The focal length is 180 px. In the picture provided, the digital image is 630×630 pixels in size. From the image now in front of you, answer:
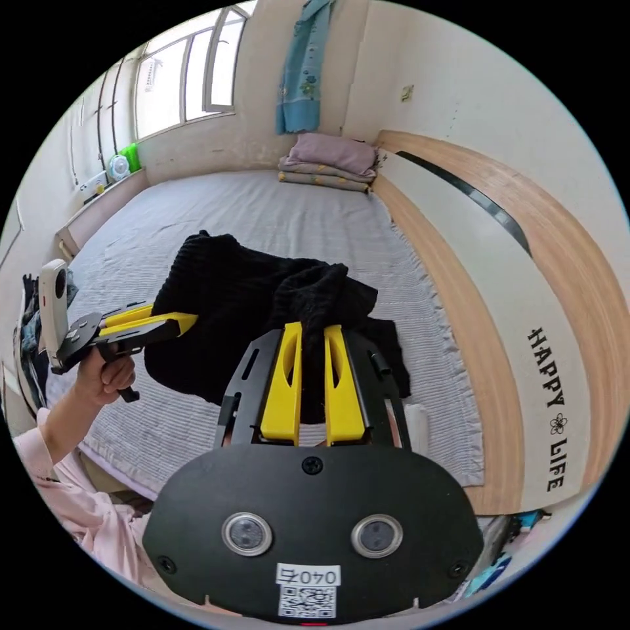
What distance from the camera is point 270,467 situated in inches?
1.67

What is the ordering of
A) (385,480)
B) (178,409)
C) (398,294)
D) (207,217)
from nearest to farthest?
(385,480) → (178,409) → (398,294) → (207,217)

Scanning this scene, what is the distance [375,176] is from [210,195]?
944 millimetres

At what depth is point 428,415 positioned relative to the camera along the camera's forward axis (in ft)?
1.014

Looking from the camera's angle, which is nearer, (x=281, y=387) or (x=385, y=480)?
(x=385, y=480)

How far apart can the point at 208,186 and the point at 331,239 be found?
3.046ft

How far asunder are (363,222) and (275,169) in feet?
2.873

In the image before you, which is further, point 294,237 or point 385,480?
point 294,237

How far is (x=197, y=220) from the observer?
1.974 ft

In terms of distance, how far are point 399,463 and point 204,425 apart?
1.112 ft

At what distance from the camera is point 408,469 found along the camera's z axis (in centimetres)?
4.0

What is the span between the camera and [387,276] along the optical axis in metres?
0.513

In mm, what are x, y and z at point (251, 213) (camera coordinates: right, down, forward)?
(-250, -432, 637)

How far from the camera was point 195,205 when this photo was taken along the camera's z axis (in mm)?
687

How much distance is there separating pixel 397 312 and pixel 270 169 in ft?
4.272

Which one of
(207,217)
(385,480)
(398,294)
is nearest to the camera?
(385,480)

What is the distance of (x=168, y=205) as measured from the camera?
701 millimetres

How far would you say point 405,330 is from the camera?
1.376 ft

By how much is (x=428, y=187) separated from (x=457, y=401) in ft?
2.357

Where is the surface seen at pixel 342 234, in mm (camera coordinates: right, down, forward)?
(101, -307, 601)

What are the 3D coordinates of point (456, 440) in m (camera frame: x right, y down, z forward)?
(0.307, 0.255, 0.276)

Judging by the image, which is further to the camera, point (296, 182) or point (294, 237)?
point (296, 182)

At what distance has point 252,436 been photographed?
56mm
